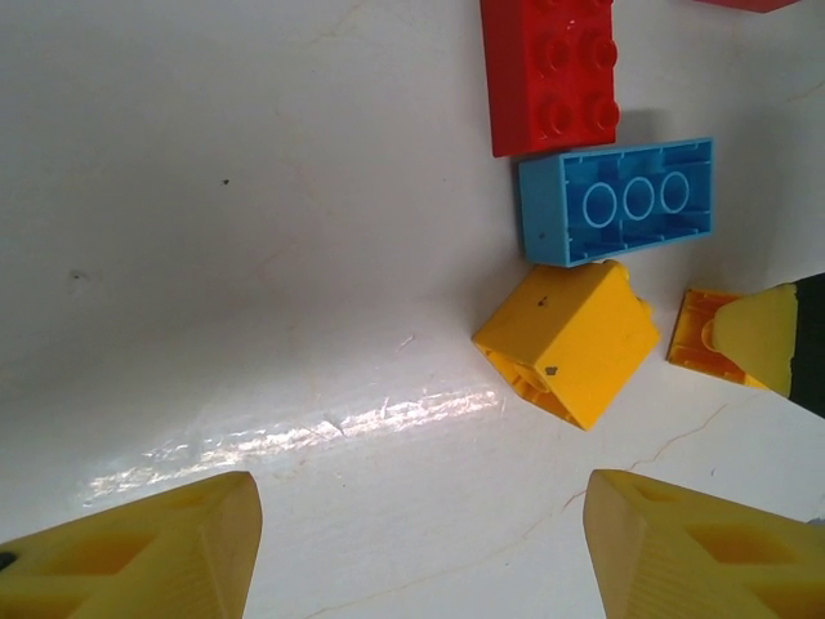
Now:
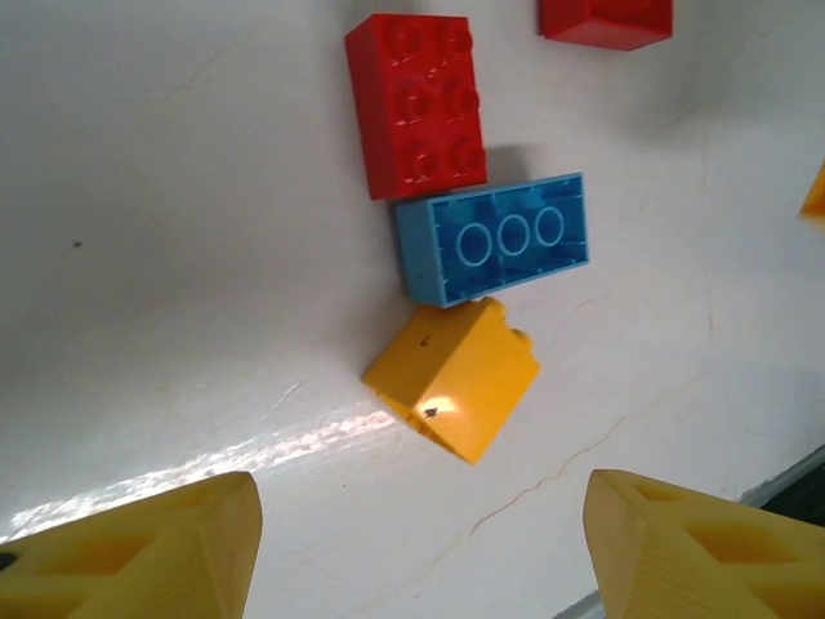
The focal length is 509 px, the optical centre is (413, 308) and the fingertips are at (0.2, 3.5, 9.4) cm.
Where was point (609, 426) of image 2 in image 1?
[709, 413]
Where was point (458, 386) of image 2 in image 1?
[577, 347]
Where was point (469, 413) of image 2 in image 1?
[585, 376]
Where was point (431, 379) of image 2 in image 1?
[550, 339]
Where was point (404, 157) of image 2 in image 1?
[538, 110]
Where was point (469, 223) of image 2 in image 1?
[597, 183]
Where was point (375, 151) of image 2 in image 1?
[505, 105]
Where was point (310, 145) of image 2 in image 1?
[439, 98]
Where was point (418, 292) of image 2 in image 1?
[537, 251]
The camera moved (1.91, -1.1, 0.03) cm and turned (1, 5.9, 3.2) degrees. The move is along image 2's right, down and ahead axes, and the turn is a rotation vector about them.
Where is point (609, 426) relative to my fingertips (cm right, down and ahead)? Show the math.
Match in image 1: (709, 413)
Lens distortion: small
With the camera's turn undone = (709, 413) rotated by (-1, -5.9, -3.2) degrees = (649, 402)
Shift in x = 649 - 609 = 40 px
Pixels from centre = 649 - 413 = 236 px
Depth = (focal length × move right - pixels from centre × move ahead) / shift = (509 × 1.91 - 236 × 0.03) / 40 = (972.19 - 7.08) / 40 = 965.11 / 40 = 24.1 cm
Right of the camera = (x - centre x) × depth / focal length = (609 - 413) × 24.1 / 509 = 9.3 cm
Down from the camera = (y - centre y) × depth / focal length = (426 - 308) × 24.1 / 509 = 5.6 cm
From the fingertips = (right, down, depth) - fingertips = (9.3, 5.6, 24.1) - (0.2, 3.5, 9.4) = (9.1, 2.1, 14.7) cm
Is that point where the fingertips would close? no
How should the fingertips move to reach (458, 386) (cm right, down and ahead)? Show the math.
Match in image 1: (577, 347)
Lens distortion: small
With the camera's turn undone = (577, 347) rotated by (-1, -5.9, -3.2) degrees = (523, 347)
Shift in x = 523 - 458 = 65 px
Pixels from centre = 523 - 413 = 110 px
Depth = (focal length × move right - pixels from centre × move ahead) / shift = (509 × 1.91 - 110 × 0.03) / 65 = (972.19 - 3.3) / 65 = 968.89 / 65 = 14.9 cm
Right of the camera = (x - centre x) × depth / focal length = (458 - 413) × 14.9 / 509 = 1.3 cm
Down from the camera = (y - centre y) × depth / focal length = (386 - 308) × 14.9 / 509 = 2.3 cm
From the fingertips = (right, down, depth) - fingertips = (1.3, 2.3, 14.9) - (0.2, 3.5, 9.4) = (1.1, -1.2, 5.5) cm
Is that point where the fingertips would close? no
